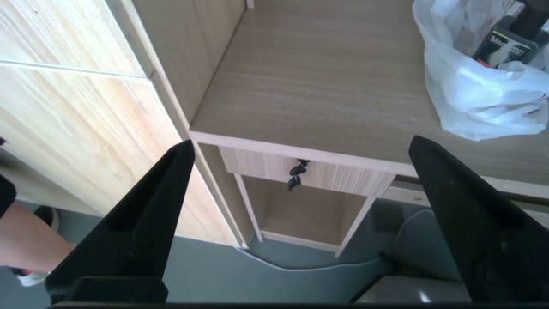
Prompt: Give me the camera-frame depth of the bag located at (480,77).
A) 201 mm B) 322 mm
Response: B

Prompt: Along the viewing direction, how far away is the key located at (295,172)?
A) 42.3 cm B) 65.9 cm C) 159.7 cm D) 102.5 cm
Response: A

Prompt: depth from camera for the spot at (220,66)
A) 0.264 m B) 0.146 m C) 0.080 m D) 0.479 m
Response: D

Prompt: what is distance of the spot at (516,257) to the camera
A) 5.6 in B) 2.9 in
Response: B

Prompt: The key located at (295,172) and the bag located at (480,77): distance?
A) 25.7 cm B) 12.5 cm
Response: A

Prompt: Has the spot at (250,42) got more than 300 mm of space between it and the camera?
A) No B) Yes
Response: B

